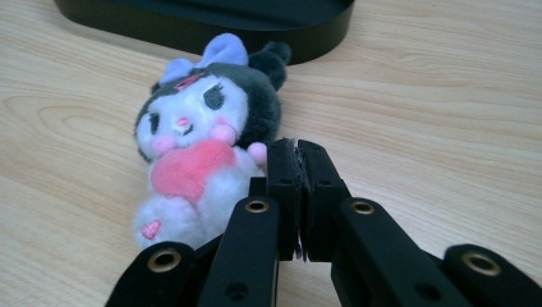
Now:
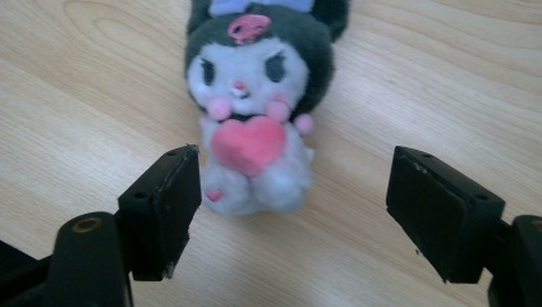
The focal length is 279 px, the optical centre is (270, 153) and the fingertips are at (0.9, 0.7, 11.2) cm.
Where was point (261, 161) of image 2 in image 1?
[203, 173]
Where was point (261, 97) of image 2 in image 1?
[204, 126]
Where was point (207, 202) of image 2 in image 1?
[143, 242]
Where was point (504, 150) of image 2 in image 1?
[486, 182]
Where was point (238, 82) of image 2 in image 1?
[180, 119]
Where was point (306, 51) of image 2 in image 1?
[241, 81]
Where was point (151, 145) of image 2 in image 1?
[94, 221]
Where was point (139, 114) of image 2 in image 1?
[88, 190]
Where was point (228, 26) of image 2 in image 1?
[172, 84]
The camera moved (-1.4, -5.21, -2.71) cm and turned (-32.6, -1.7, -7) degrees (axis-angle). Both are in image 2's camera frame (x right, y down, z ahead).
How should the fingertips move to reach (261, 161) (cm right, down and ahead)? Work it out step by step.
In image 1: (203, 173)
Lens distortion: small
With the camera's turn undone = (203, 173) rotated by (32.6, 1.7, 7) degrees = (212, -7)
Shift in y = -7 − 161 = -168 px
Pixels from centre = -7 − 153 = -160 px
Depth = (focal length × move down − pixels from centre × move ahead) ÷ shift = (279 × (-5.21) − (-160) × (-2.71)) ÷ (-168) = (-1453.59 − 433.6) ÷ (-168) = -1887.19 ÷ (-168) = 11.2 cm
Right of the camera = (x − centre x) × depth ÷ focal length = (261 − 270) × 11.2 ÷ 279 = -0.4 cm
Down from the camera = (y − centre y) × depth ÷ focal length = (161 − 153) × 11.2 ÷ 279 = 0.3 cm
Offset = (right, down, depth) − fingertips = (-0.4, 0.3, 11.2) − (0.9, 0.7, 11.2) = (-1.3, -0.4, 0.0) cm
If I closed now, would that point be between the fingertips? yes
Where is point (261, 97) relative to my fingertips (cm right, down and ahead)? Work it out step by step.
In image 1: (204, 126)
Lens distortion: small
With the camera's turn undone = (204, 126) rotated by (32.6, 1.7, 7) degrees = (212, -75)
Shift in y = -75 − 97 = -172 px
Pixels from centre = -75 − 153 = -228 px
Depth = (focal length × move down − pixels from centre × move ahead) ÷ shift = (279 × (-5.21) − (-228) × (-2.71)) ÷ (-172) = (-1453.59 − 617.88) ÷ (-172) = -2071.47 ÷ (-172) = 12.0 cm
Right of the camera = (x − centre x) × depth ÷ focal length = (261 − 270) × 12.0 ÷ 279 = -0.4 cm
Down from the camera = (y − centre y) × depth ÷ focal length = (97 − 153) × 12.0 ÷ 279 = -2.4 cm
Offset = (right, down, depth) − fingertips = (-0.4, -2.4, 12.0) − (0.9, 0.7, 11.2) = (-1.3, -3.1, 0.8) cm
If I closed now, would that point be between the fingertips? no
